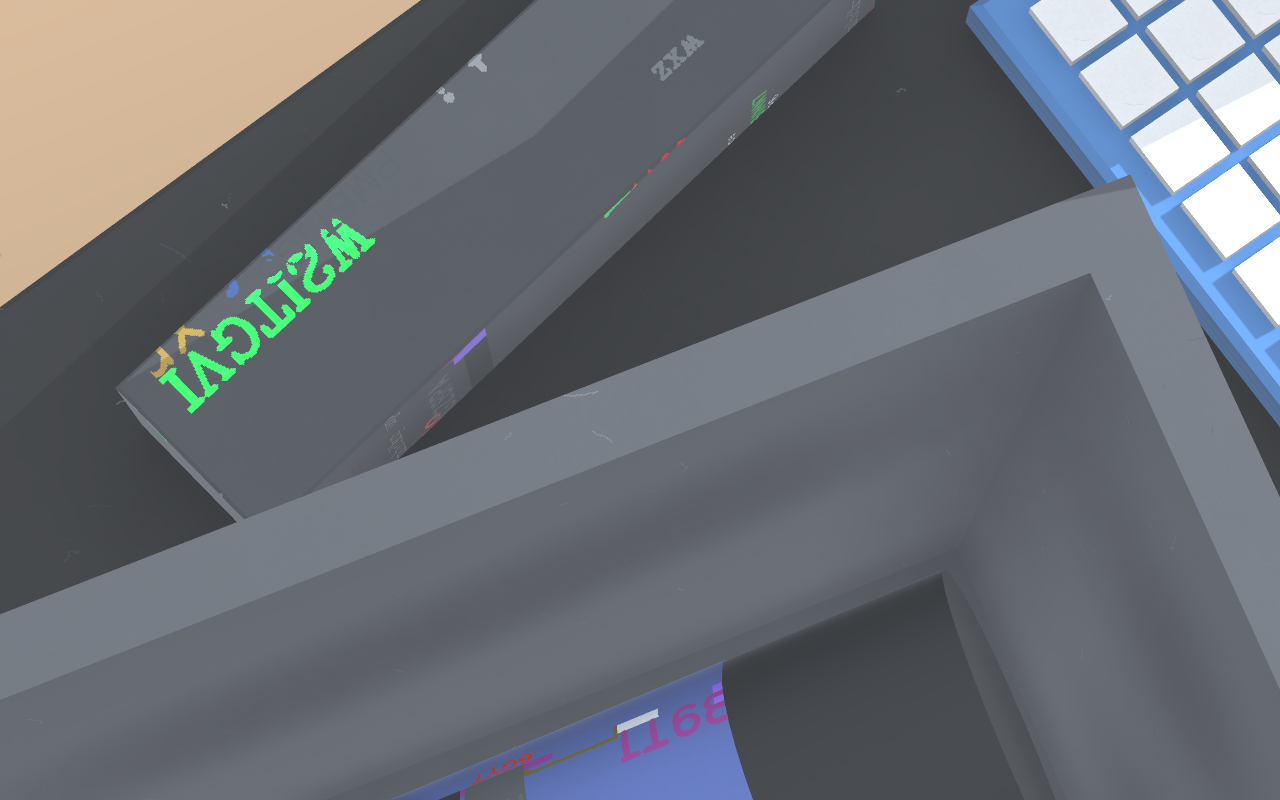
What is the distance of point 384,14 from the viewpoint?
4.056 feet

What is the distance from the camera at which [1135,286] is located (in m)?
0.460

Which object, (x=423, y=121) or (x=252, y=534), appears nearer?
(x=252, y=534)

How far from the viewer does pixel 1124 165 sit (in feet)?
2.235

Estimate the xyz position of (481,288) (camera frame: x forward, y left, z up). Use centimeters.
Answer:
(65.2, 3.4, 2.4)

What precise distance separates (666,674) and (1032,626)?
8.9 centimetres

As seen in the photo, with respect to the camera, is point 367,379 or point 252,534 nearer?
point 252,534

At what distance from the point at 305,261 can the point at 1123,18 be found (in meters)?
0.194

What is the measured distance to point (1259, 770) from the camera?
1.563 feet

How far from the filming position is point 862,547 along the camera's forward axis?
0.621 metres

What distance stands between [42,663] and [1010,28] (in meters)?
0.323

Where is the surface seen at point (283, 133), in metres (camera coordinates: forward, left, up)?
(0.700, 0.083, 0.062)

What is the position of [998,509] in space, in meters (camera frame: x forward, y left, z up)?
(0.607, -0.072, -0.022)

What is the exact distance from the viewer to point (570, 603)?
55.2 cm

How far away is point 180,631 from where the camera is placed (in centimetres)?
45.0

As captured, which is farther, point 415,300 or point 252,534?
point 415,300

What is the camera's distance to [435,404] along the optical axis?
668 millimetres

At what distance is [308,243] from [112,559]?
0.086 metres

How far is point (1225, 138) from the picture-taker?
26.88 inches

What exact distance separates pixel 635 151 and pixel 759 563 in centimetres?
11.4

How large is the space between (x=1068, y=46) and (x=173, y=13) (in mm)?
496
